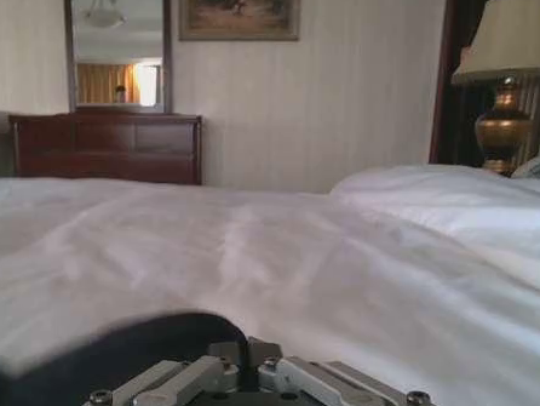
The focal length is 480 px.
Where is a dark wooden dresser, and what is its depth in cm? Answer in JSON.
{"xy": [81, 144], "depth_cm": 285.0}
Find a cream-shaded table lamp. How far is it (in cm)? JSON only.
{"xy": [517, 45], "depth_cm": 183.4}
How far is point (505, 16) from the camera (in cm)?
186.2
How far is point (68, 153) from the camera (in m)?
2.863
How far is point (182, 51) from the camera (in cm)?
316.2
